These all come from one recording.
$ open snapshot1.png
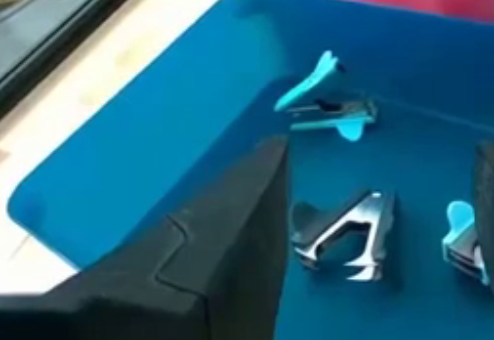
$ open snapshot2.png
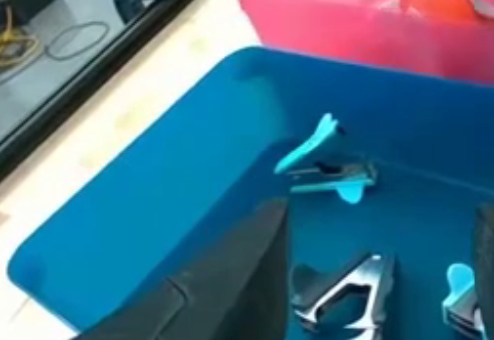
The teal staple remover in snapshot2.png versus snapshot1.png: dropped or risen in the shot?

Dropped.

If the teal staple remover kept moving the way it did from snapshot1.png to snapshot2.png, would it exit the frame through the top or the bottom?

The bottom.

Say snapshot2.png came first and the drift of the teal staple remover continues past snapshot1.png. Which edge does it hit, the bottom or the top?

The top.

